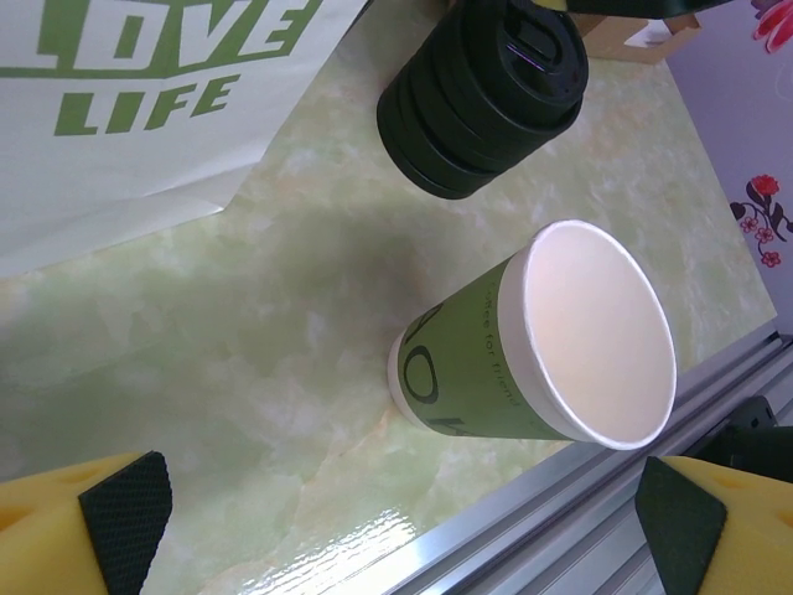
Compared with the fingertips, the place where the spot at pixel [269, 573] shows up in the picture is lower.
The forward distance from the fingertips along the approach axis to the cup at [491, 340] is 7.7cm.
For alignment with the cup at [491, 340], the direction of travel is right.
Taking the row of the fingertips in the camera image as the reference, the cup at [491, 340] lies above it.
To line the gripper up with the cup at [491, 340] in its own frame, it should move 3.1cm right and 2.6cm down.
